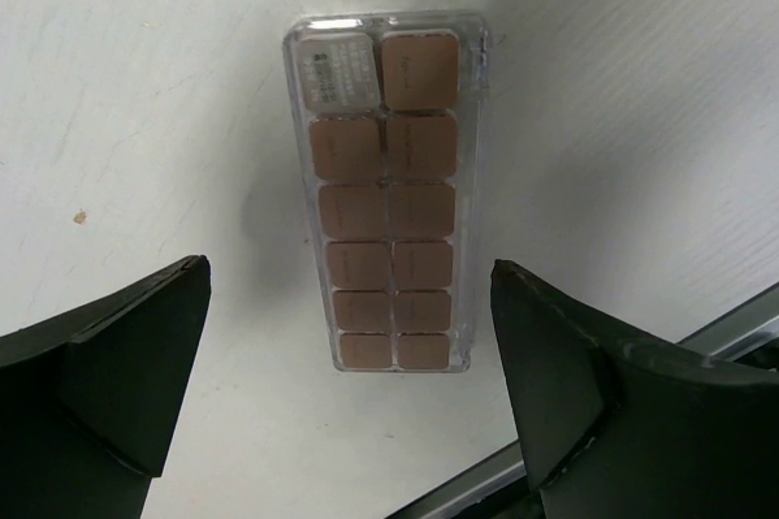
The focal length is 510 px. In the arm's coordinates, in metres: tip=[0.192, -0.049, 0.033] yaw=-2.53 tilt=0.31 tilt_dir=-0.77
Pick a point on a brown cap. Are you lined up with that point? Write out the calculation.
Brown cap: pixel (420, 63)
Going straight down, the gripper lands at: (351, 248)
Offset right in the image: about 0.018 m
Offset up in the image: about 0.059 m
Image right, in the arm's axes = (cos(yaw), sin(yaw)) = (cos(-2.53), sin(-2.53)) = (-0.819, -0.574)
Image up, in the arm's axes = (-sin(yaw), cos(yaw)) = (0.574, -0.819)
Move = offset right * image right + offset up * image up = 0.018 * (-0.819, -0.574) + 0.059 * (0.574, -0.819) = (0.019, -0.059) m
New position = tip + move = (0.192, -0.049) + (0.019, -0.059) = (0.211, -0.108) m
Distance to move = sqrt(0.019^2 + (-0.059)^2) = 0.062 m
Lined up (within 0.02 m)? 0.062 >= 0.02, so no
